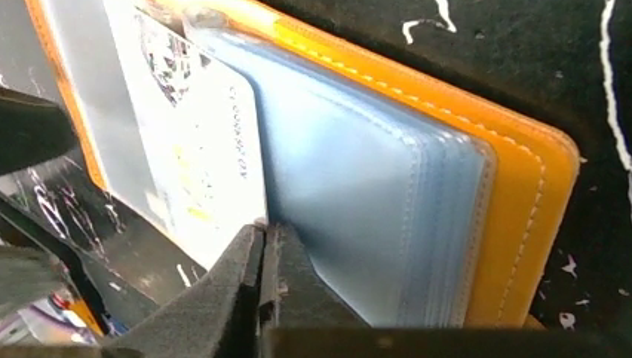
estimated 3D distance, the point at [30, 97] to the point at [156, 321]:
106 mm
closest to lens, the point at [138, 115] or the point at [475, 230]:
the point at [475, 230]
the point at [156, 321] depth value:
89 mm
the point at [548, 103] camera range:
92 mm
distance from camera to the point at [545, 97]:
92 mm
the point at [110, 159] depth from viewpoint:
208 mm
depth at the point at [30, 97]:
169 mm
